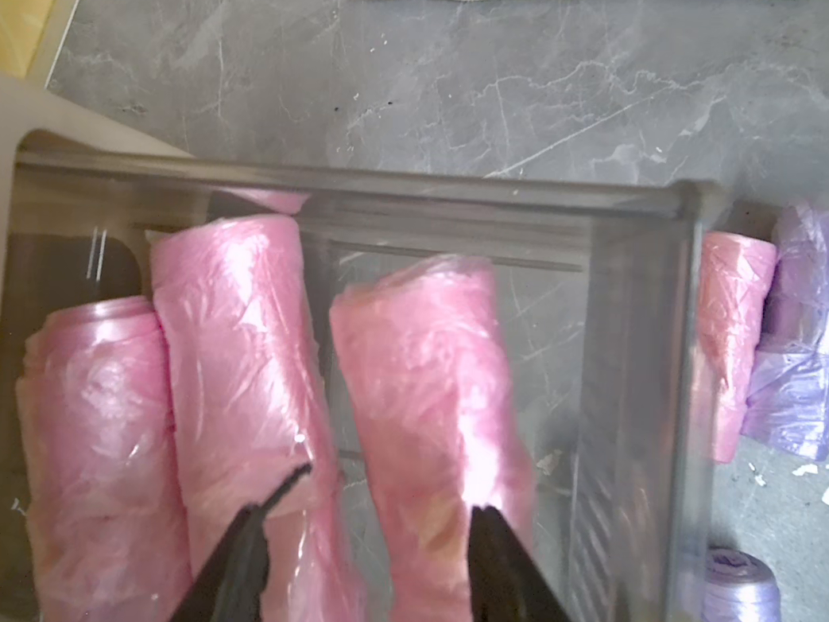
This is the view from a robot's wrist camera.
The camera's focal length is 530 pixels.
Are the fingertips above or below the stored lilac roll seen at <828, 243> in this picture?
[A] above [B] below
B

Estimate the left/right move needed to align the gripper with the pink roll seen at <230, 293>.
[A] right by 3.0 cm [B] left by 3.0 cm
B

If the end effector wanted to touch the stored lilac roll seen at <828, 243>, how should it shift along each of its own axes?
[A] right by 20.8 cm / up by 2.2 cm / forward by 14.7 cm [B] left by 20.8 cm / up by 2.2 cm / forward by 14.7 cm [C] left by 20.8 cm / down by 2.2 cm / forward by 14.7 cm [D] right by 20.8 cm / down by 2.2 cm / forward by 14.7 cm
D

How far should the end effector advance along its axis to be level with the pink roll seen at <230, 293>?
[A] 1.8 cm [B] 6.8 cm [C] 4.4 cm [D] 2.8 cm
C

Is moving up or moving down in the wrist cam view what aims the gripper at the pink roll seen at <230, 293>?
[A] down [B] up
B

